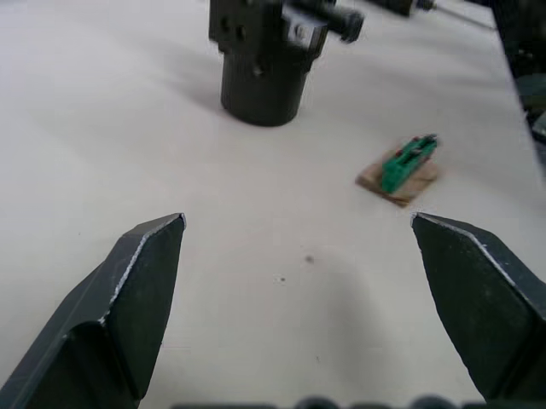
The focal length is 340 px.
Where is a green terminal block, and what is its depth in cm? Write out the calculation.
Position in the image: (406, 161)
Endpoints: (398, 151), (416, 169)
Size in the image = sqrt((416 - 398)^2 + (169 - 151)^2) = 25 px
True size: about 1.4 cm
Distance = focal length * true size / size in the image = 340 * 1.4 / 25 = 19.0 cm
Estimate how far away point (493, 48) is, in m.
0.405
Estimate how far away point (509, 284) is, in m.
0.063
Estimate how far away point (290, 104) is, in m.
0.195
